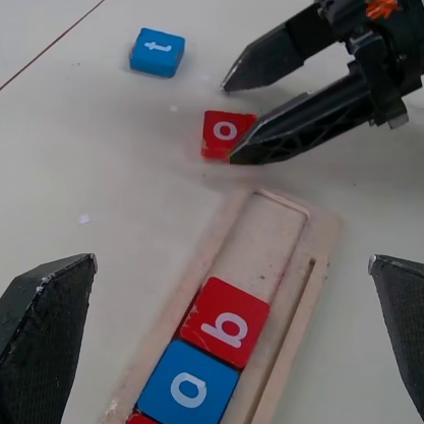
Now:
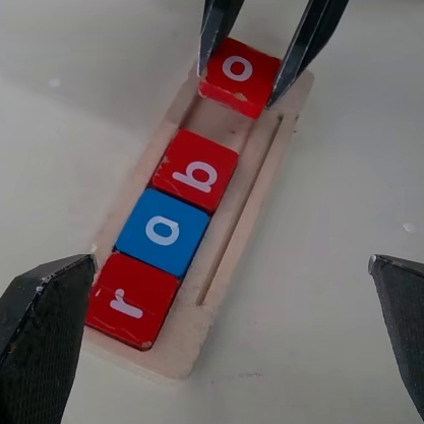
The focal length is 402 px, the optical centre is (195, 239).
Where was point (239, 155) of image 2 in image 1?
[270, 305]
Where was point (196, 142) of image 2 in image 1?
[226, 291]
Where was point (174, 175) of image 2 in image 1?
[203, 327]
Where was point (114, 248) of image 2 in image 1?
[135, 407]
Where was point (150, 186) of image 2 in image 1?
[178, 337]
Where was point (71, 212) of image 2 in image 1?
[92, 361]
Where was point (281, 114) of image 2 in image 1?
[312, 260]
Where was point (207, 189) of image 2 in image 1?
[237, 344]
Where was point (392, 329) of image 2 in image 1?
on the gripper
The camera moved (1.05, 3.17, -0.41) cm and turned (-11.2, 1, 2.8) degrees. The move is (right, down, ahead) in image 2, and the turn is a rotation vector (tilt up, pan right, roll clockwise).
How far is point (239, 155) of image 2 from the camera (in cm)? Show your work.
In image 1: (270, 305)
Lens distortion: small
Without the rotation = (270, 305) rotated by (11.2, -1, -2.8) degrees = (263, 222)
Shift in y = 222 - 155 = 67 px
Pixels from centre = 222 - 239 = -17 px
Depth = (focal length × move down - pixels from centre × move ahead) / shift = (402 × 3.17 - (-17) × (-0.41)) / 67 = (1274.34 - 6.97) / 67 = 1267.37 / 67 = 18.9 cm
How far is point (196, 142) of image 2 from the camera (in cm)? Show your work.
In image 1: (226, 291)
Lens distortion: small
Without the rotation = (226, 291) rotated by (11.2, -1, -2.8) degrees = (219, 211)
Shift in y = 211 - 142 = 69 px
Pixels from centre = 211 - 239 = -28 px
Depth = (focal length × move down - pixels from centre × move ahead) / shift = (402 × 3.17 - (-28) × (-0.41)) / 69 = (1274.34 - 11.48) / 69 = 1262.86 / 69 = 18.3 cm
